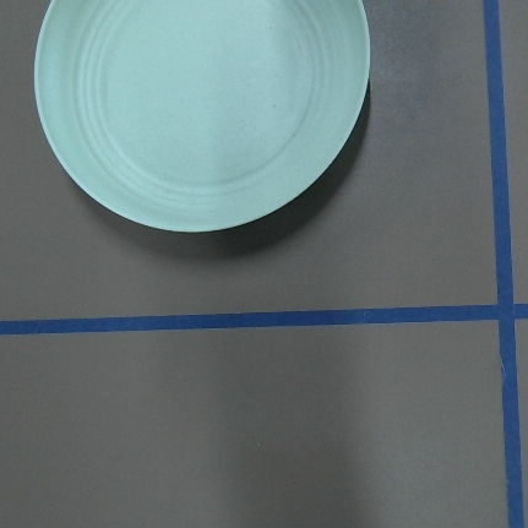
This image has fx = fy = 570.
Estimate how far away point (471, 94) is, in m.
0.384
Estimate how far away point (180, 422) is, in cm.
39.7
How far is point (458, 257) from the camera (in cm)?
38.0
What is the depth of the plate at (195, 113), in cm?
38.6
